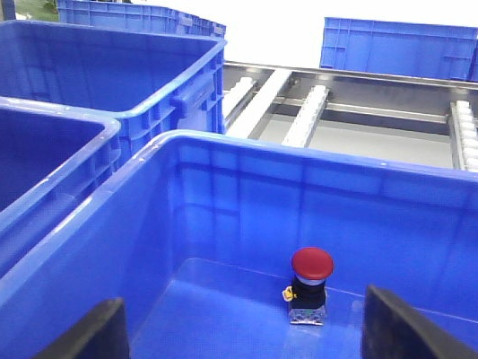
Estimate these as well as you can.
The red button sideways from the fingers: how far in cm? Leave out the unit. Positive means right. 6.6
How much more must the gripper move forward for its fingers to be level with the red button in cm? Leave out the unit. 24.8
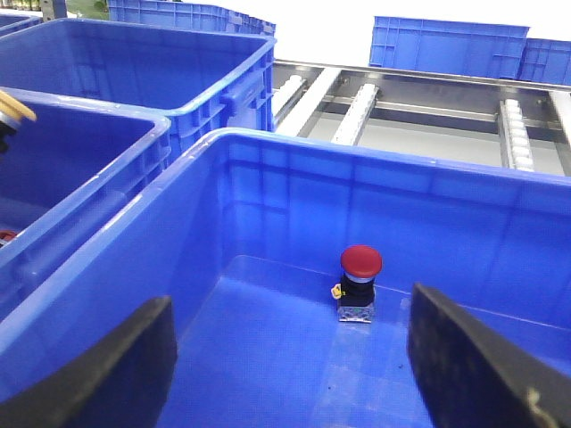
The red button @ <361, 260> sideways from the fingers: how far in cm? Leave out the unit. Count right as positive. 6.8
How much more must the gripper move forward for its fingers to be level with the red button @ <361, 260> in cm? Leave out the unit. 24.8
